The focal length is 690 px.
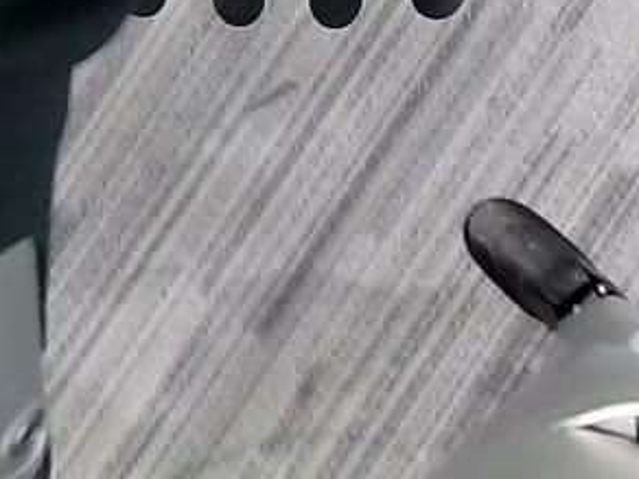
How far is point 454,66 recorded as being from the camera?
598 millimetres

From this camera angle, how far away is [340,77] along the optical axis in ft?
2.013

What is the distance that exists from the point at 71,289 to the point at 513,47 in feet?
1.494

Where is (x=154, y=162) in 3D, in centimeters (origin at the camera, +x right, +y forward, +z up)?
(-15.6, 64.0, 7.3)

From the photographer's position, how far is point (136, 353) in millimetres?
627

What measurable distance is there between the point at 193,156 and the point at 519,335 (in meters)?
0.324

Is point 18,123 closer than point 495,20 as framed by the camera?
Yes

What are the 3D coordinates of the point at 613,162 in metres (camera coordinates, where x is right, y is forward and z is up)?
(0.237, 0.573, 0.063)

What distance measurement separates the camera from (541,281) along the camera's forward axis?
537 mm

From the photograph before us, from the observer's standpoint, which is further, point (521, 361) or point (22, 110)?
point (521, 361)

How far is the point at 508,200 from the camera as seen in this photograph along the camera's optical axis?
0.581m

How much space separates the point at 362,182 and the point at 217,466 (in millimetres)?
277

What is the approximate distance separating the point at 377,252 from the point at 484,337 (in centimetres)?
11.1

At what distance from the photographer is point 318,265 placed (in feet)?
1.985

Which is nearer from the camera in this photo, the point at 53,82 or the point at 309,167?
the point at 53,82

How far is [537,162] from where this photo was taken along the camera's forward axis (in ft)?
1.908

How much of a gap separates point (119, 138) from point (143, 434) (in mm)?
274

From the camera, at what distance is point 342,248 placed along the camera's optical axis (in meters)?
0.603

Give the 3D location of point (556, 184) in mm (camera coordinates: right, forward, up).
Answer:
(194, 578, 46)

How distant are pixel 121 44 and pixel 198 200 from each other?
178 millimetres

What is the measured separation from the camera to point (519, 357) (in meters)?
0.575
